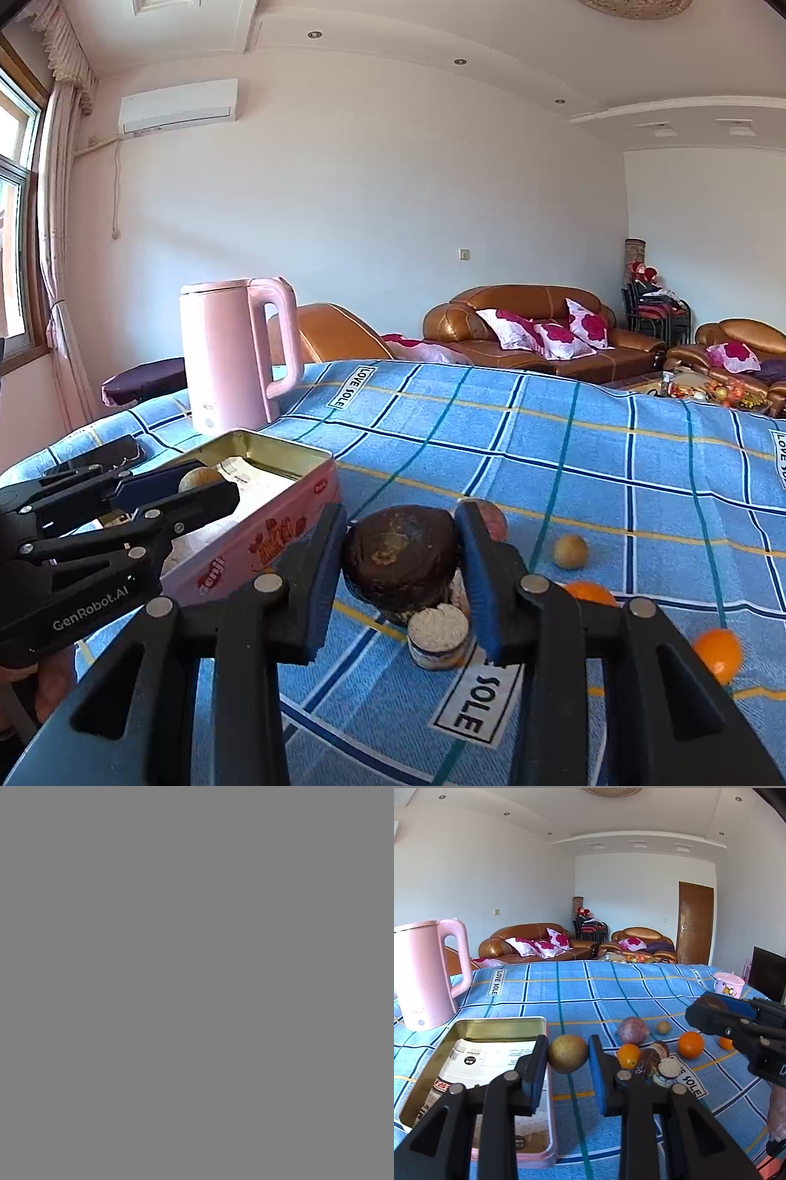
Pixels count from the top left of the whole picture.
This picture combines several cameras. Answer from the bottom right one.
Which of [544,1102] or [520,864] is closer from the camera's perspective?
[544,1102]

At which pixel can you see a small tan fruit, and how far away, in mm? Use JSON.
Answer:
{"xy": [662, 1027], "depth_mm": 309}

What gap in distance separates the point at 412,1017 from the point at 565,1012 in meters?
0.328

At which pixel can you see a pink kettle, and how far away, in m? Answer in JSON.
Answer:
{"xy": [428, 975], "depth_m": 0.251}

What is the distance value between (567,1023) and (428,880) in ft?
8.034

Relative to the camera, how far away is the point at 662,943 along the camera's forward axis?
347.8cm

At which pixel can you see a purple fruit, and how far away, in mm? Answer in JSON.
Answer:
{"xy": [632, 1031], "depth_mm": 263}

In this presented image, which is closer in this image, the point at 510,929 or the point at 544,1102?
the point at 544,1102

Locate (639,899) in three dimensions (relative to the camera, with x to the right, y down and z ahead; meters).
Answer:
(1.212, -1.991, 3.966)

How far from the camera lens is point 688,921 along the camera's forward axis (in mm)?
3725

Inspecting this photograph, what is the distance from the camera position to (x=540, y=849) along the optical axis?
294.3 cm

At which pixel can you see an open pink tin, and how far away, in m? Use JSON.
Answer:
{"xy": [501, 1026], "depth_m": 0.254}

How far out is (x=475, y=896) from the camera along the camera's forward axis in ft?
6.612

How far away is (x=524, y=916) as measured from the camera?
3014 millimetres

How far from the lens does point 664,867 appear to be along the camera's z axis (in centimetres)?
348.6

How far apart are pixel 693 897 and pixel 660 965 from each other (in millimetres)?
4196

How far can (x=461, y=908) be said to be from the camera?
184.4 centimetres

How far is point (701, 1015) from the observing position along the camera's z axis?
12.1 cm

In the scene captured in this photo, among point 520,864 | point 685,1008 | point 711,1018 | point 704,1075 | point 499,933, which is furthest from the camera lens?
point 520,864

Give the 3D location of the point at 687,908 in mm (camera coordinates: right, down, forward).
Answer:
(2322, -1781, 3640)

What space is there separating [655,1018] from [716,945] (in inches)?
172.84

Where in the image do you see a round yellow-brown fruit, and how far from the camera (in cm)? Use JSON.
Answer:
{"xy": [568, 1057], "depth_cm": 10.1}
